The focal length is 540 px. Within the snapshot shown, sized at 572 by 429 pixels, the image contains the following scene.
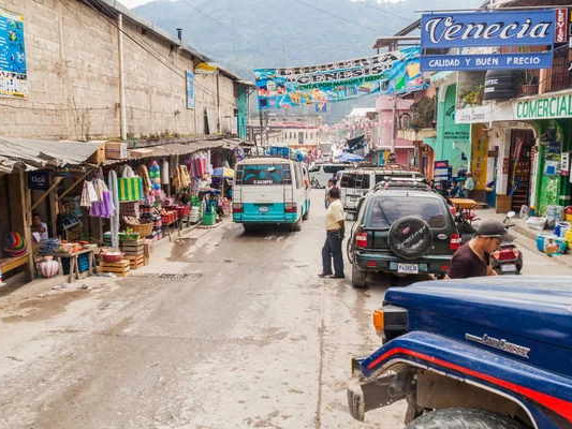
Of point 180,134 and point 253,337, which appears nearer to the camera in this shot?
point 253,337

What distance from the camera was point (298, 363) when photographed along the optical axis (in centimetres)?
648

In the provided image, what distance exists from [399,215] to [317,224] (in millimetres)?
10343

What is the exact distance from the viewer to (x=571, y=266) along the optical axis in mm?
12013

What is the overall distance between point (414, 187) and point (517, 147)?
942cm

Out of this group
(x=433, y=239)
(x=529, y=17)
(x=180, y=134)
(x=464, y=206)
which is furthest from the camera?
(x=180, y=134)

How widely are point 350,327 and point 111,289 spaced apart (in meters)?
4.95

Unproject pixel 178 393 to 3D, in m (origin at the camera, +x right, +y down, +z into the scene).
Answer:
(-1.11, 1.85, 5.62)

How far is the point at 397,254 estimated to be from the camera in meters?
9.03

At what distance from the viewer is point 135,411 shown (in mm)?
5226

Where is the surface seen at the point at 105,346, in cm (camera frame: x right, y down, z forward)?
(-234, 172, 701)

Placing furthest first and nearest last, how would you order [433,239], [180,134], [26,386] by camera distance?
1. [180,134]
2. [433,239]
3. [26,386]

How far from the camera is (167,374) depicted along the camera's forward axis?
19.9ft

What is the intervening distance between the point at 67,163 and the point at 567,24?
449 inches

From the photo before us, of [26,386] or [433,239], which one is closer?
[26,386]

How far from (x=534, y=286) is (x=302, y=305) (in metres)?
5.95

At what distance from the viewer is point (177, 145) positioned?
18.4 m

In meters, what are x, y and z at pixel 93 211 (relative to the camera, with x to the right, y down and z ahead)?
(-4.21, -0.06, 11.84)

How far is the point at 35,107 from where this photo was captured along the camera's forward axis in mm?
10653

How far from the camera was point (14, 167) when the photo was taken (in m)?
7.88

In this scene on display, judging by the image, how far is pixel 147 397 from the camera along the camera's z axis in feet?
18.1

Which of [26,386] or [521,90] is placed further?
[521,90]

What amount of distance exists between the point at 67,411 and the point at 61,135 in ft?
26.3
